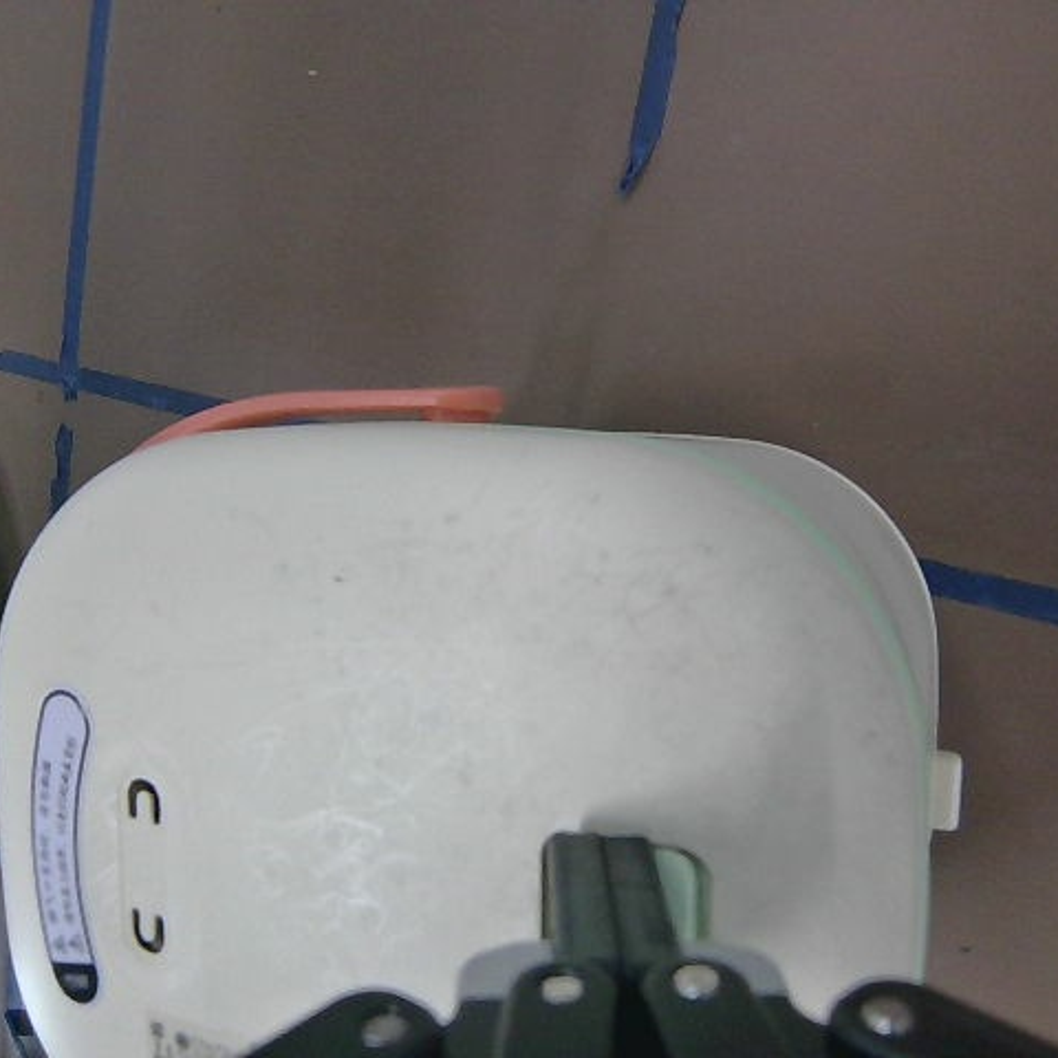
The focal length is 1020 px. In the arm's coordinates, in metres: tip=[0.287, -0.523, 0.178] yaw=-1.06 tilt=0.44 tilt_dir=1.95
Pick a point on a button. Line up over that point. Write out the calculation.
Button: pixel (702, 893)
Going straight down, the gripper lands at: (807, 688)
Error right in the picture ≈ 0.014 m, after correcting for the viewing angle (in raw pixels, the point is left of the landing spot)
Error up in the picture ≈ 0.002 m
Picture right, in the arm's axes = (cos(yaw), sin(yaw)) = (cos(-1.06), sin(-1.06)) = (0.489, -0.872)
Picture up, in the arm's axes = (-sin(yaw), cos(yaw)) = (0.872, 0.489)
Move = error right × picture right + error up × picture up = 0.014 × (0.489, -0.872) + 0.002 × (0.872, 0.489) = (0.009, -0.011) m
Target = tip + move = (0.287, -0.523) + (0.009, -0.011) = (0.296, -0.534) m
Length of the move = √(0.009² + (-0.011)²) = 0.014 m
Lined up already (within 0.02 m)? 0.014 < 0.02, so yes
